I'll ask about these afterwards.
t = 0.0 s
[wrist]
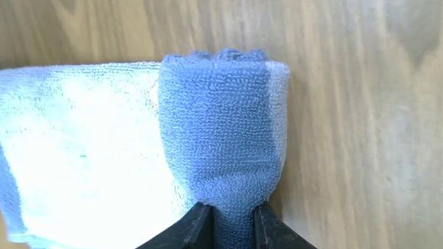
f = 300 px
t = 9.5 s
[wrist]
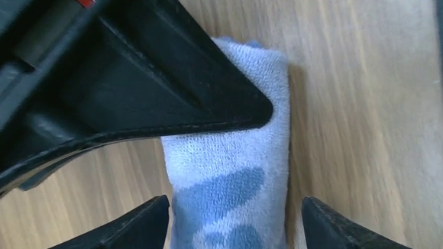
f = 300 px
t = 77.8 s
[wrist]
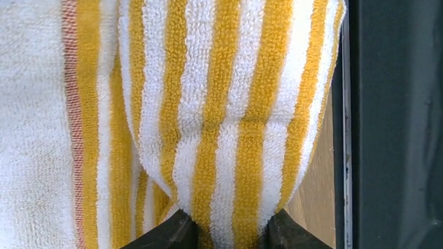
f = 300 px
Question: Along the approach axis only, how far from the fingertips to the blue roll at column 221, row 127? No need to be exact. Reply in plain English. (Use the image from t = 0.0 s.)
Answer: It's 1 cm.

